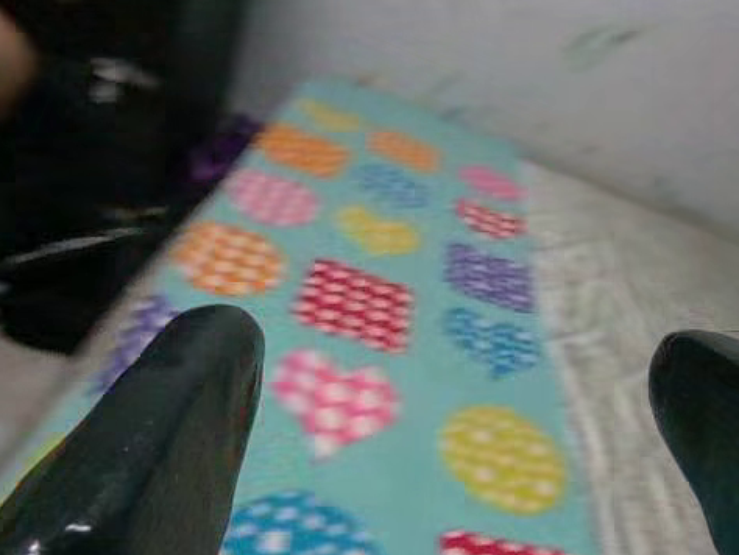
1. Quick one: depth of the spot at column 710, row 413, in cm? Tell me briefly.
Depth: 8.2 centimeters.
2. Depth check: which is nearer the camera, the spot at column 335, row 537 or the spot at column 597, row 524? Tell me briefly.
The closer one is the spot at column 335, row 537.
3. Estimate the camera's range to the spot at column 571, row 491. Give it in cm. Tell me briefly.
The camera is 59.8 centimeters from the spot at column 571, row 491.
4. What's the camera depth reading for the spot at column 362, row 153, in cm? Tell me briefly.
Its depth is about 109.0 centimeters.
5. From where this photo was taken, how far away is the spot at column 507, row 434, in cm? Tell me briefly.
Close to 64.3 centimeters.
